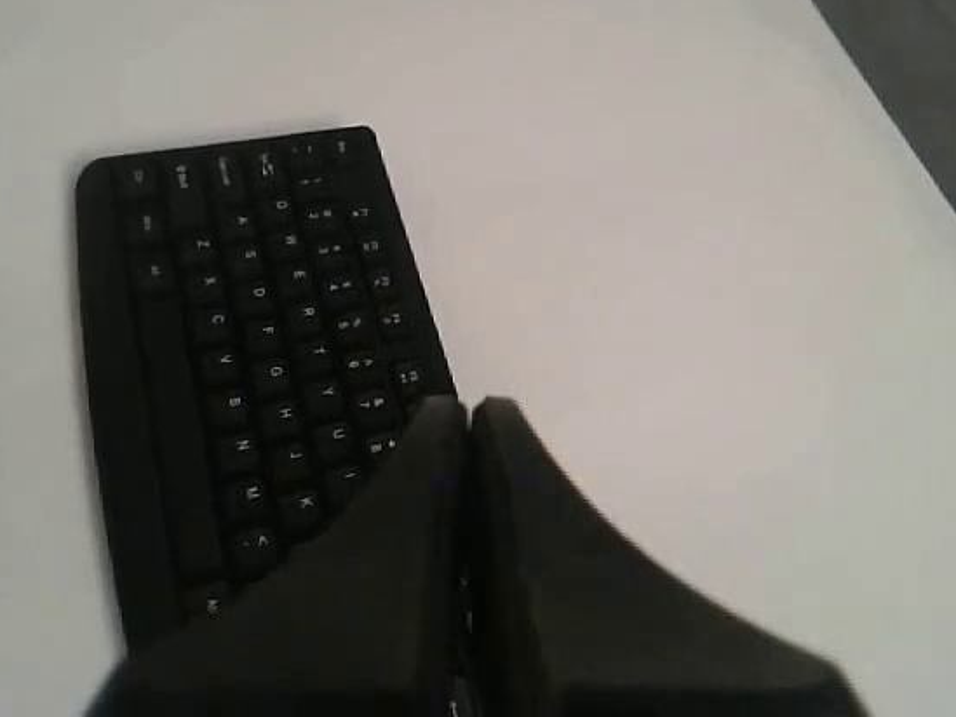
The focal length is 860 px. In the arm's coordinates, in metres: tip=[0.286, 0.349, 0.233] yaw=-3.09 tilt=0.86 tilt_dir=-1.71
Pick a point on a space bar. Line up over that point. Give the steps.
Space bar: at (181, 446)
Going straight down, the gripper lands at: (306, 639)
Offset right in the picture ≈ -0.057 m
Offset up in the picture ≈ 0.067 m
Picture right, in the arm's axes = (cos(yaw), sin(yaw)) = (cos(-3.09), sin(-3.09)) = (-0.999, -0.052)
Picture up, in the arm's axes = (-sin(yaw), cos(yaw)) = (0.052, -0.999)
Move = offset right × picture right + offset up × picture up = -0.057 × (-0.999, -0.052) + 0.067 × (0.052, -0.999) = (0.060, -0.064) m
Target = tip + move = (0.286, 0.349) + (0.060, -0.064) = (0.346, 0.285) m
Distance to move = √(0.060² + (-0.064)²) = 0.088 m
Already lined up (within 0.02 m)? 0.088 ≥ 0.02, so no
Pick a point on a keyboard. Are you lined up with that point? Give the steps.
Keyboard: at (262, 350)
Going straight down, the gripper lands at: (306, 639)
Offset right in the picture ≈ -0.030 m
Offset up in the picture ≈ 0.111 m
Picture right, in the arm's axes = (cos(yaw), sin(yaw)) = (cos(-3.09), sin(-3.09)) = (-0.999, -0.052)
Picture up, in the arm's axes = (-sin(yaw), cos(yaw)) = (0.052, -0.999)
Move = offset right × picture right + offset up × picture up = -0.030 × (-0.999, -0.052) + 0.111 × (0.052, -0.999) = (0.036, -0.109) m
Target = tip + move = (0.286, 0.349) + (0.036, -0.109) = (0.322, 0.240) m
Distance to move = √(0.036² + (-0.109)²) = 0.115 m
Lined up (within 0.02 m)? 0.115 ≥ 0.02, so no
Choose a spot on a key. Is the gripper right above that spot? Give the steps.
Key: at (235, 455)
Going straight down, the gripper lands at: (306, 639)
Offset right in the picture ≈ -0.036 m
Offset up in the picture ≈ 0.065 m
Picture right, in the arm's axes = (cos(yaw), sin(yaw)) = (cos(-3.09), sin(-3.09)) = (-0.999, -0.052)
Picture up, in the arm's axes = (-sin(yaw), cos(yaw)) = (0.052, -0.999)
Move = offset right × picture right + offset up × picture up = -0.036 × (-0.999, -0.052) + 0.065 × (0.052, -0.999) = (0.039, -0.063) m
Target = tip + move = (0.286, 0.349) + (0.039, -0.063) = (0.325, 0.286) m
Distance to move = √(0.039² + (-0.063)²) = 0.074 m
Lined up (within 0.02 m)? 0.074 ≥ 0.02, so no
